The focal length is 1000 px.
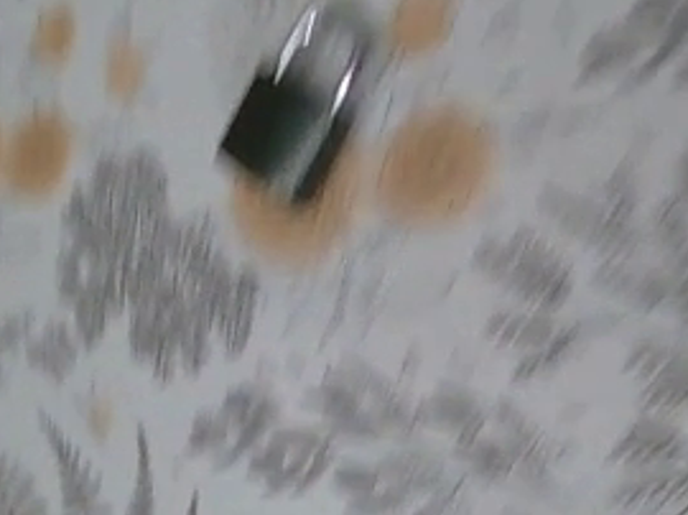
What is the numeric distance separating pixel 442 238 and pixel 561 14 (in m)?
0.06

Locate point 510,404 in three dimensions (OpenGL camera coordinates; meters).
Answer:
(0.038, -0.033, -0.223)

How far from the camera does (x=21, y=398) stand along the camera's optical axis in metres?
0.32

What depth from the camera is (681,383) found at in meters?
0.20

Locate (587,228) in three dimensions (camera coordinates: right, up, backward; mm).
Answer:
(54, 6, -220)

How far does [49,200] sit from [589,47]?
18.0 cm

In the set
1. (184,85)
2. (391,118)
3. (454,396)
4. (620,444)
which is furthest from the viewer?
(184,85)

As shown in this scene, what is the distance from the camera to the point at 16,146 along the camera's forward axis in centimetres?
33.5

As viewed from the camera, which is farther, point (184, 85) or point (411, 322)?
point (184, 85)

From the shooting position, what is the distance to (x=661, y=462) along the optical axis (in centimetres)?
20.3

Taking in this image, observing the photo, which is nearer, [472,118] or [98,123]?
[472,118]

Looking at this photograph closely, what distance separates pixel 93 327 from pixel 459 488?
131 millimetres

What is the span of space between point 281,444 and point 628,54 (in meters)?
0.13

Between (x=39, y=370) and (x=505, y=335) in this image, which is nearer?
(x=505, y=335)

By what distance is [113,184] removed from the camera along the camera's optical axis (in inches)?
12.06

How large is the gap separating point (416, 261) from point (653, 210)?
0.06m

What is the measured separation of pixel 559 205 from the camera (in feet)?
0.73

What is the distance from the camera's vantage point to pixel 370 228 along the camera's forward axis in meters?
0.25

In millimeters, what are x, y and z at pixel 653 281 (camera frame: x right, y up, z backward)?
(66, -5, -209)

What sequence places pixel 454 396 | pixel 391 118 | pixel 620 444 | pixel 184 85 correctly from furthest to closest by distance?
pixel 184 85 > pixel 391 118 > pixel 454 396 > pixel 620 444

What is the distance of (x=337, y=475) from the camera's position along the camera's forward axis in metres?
0.25

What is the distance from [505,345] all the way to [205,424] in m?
0.09

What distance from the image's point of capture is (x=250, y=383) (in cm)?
26.6
